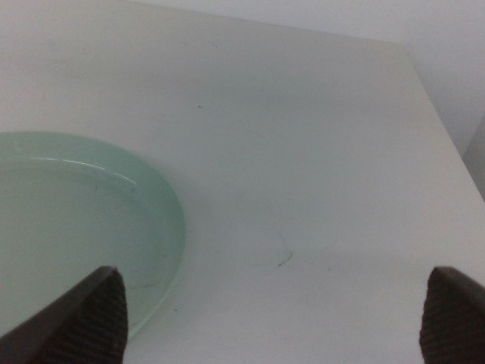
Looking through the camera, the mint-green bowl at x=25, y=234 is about 11.3 inches away.
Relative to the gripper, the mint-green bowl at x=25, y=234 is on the left.
